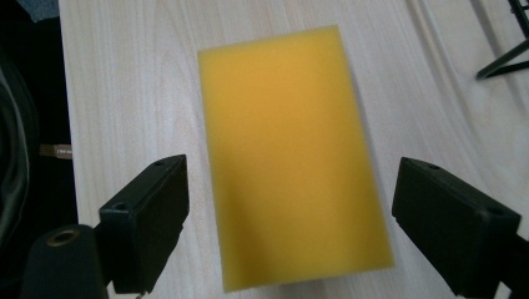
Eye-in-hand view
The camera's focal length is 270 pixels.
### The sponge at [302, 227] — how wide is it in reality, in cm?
About 6.6 centimetres.

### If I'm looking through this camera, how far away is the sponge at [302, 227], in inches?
About 4.3 inches.

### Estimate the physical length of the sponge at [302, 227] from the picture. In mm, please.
About 104 millimetres.

